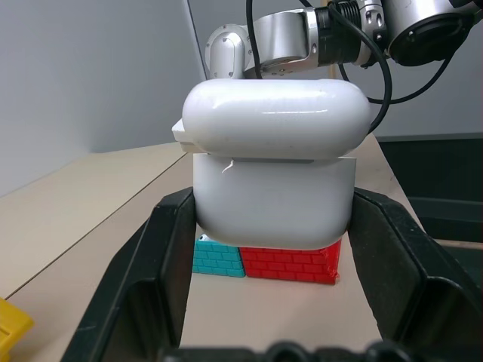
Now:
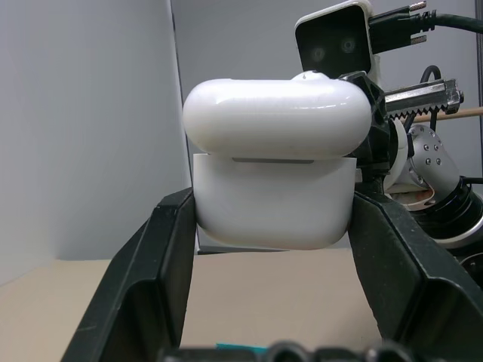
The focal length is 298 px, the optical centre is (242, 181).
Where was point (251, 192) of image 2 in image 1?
moved
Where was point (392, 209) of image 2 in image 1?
on the gripper
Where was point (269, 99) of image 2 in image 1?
moved
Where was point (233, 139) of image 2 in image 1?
moved
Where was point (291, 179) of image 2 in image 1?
moved
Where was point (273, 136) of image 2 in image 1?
moved
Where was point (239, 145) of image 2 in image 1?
moved
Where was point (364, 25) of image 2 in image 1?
out of view
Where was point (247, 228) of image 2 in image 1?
moved
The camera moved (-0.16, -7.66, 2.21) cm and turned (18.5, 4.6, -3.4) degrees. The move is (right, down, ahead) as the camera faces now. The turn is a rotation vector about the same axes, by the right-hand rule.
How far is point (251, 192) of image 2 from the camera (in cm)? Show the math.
In image 1: it moved, so can't triangulate
Depth by eye: about 8.9 cm
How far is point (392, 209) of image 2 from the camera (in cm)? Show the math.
In image 1: it moves with the camera, so can't triangulate
Depth by eye: about 7.4 cm
